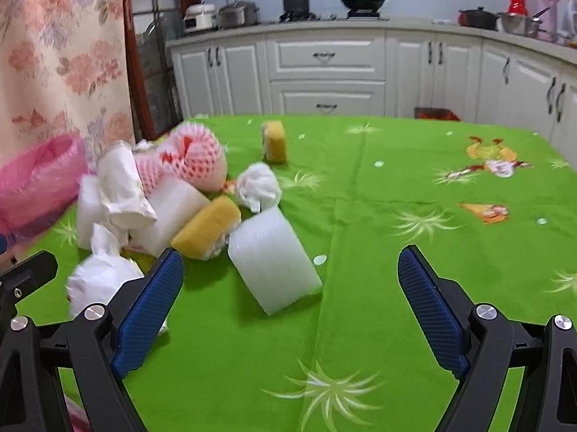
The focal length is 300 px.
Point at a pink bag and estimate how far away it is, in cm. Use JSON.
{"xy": [36, 183], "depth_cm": 31.1}
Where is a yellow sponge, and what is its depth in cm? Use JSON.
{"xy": [275, 147], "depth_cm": 41.7}
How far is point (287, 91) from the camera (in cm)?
186.8
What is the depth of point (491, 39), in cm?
120.1
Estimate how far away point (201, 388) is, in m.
0.162
